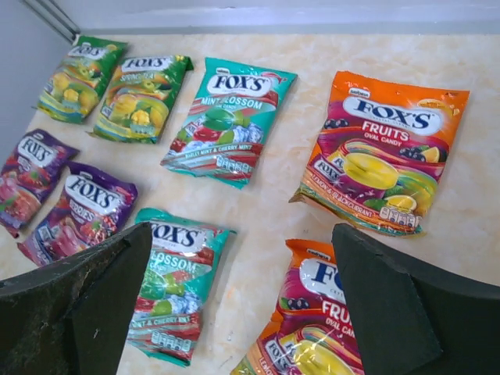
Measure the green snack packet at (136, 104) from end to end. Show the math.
True size ≈ 14.0 cm
Edge pixels: (119, 140), (160, 56)
Size in pixels = √((160 - 119)² + (140 - 56)²) = 93 px
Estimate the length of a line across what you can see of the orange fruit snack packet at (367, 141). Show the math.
True size ≈ 12.1 cm
Edge pixels: (323, 126), (443, 169)
Size in pixels = √((443 - 323)² + (169 - 126)²) = 127 px
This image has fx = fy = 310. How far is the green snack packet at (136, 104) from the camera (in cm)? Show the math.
Depth = focal length × true size / size in pixels = 310 × 14.0 / 93 = 46.7 cm
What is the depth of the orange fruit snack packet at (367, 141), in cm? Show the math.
Depth = focal length × true size / size in pixels = 310 × 12.1 / 127 = 29.5 cm
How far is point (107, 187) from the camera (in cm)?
40.8
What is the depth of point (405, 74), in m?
0.347
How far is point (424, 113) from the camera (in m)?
0.313
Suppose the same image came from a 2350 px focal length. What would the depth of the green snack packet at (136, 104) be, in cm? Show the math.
Depth = focal length × true size / size in pixels = 2350 × 14.0 / 93 = 353.8 cm
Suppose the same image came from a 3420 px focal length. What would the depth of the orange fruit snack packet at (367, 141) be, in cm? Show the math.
Depth = focal length × true size / size in pixels = 3420 × 12.1 / 127 = 325.8 cm
